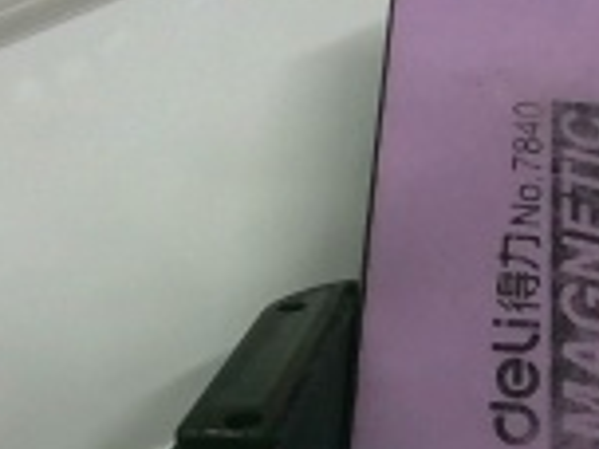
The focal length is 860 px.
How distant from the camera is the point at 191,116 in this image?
145 mm

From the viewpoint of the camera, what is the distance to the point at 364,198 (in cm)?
13.4

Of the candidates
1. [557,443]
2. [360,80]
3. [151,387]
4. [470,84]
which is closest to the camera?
[557,443]

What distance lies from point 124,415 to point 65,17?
0.07 metres

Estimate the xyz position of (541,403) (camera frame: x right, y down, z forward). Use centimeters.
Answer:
(2.3, 1.7, 7.8)

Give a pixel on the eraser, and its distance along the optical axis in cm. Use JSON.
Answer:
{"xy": [573, 360], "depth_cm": 7.9}

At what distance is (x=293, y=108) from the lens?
144mm

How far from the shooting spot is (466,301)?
0.08m

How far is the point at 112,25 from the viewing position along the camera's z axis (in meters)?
0.15

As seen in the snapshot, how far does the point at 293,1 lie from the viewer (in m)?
0.15

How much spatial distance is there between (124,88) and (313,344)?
0.08 metres

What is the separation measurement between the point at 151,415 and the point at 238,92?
55 mm

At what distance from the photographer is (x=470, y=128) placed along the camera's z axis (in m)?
0.09

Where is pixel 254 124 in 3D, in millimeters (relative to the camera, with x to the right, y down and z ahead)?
(-6, -16, 143)

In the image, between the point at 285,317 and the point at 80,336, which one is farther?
the point at 80,336

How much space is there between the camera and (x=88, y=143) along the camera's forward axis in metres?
0.14

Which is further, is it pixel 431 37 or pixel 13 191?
pixel 13 191
